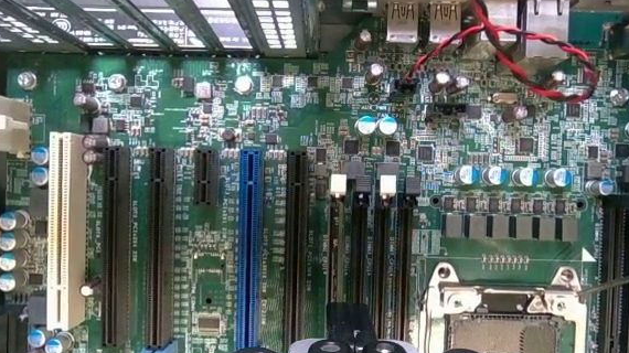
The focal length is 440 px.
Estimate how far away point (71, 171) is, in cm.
18.5
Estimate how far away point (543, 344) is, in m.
0.197
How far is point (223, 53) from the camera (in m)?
0.196
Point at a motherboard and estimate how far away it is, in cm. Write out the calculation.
Location: (208, 200)
Opposite edges: (11, 241), (599, 199)
Size in pixels = √((599 − 11)² + (241 − 199)²) = 589 px
Real size ≈ 26.7 cm
Distance = focal length × real size ÷ size in pixels = 440 × 26.7 ÷ 589 = 19.9 cm
